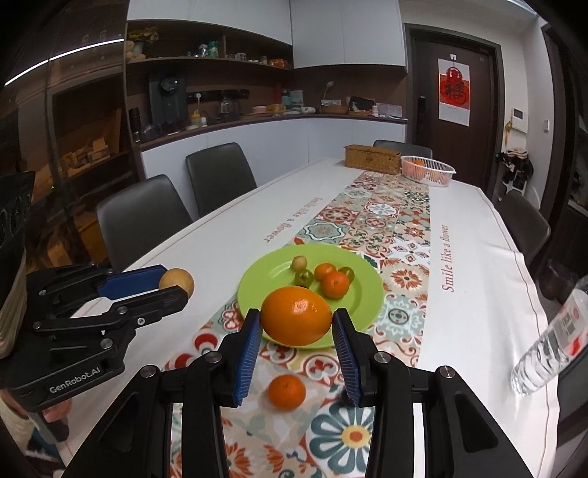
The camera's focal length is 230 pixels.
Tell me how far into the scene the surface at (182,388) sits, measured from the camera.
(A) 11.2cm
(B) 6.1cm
B
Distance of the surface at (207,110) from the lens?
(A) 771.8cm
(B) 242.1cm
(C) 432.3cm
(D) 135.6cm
D
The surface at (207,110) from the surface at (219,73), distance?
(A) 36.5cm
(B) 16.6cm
A
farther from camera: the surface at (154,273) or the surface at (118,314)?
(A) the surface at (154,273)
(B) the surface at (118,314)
A
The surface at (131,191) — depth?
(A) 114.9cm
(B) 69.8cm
B
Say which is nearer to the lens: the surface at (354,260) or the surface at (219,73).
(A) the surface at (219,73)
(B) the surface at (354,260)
B
